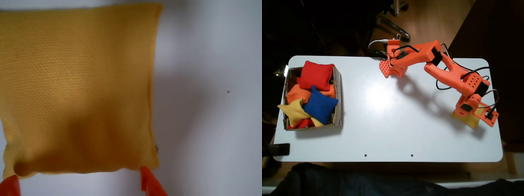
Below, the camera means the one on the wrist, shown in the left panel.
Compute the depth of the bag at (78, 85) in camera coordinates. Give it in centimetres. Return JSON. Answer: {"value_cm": 7.6}
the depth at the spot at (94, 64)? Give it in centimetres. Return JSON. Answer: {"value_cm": 7.5}
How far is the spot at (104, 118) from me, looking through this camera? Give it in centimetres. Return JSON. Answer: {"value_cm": 8.6}
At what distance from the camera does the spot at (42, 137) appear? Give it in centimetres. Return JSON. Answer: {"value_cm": 8.0}
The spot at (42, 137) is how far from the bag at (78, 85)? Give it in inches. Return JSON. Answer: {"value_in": 1.4}
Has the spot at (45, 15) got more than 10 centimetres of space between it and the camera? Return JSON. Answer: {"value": false}
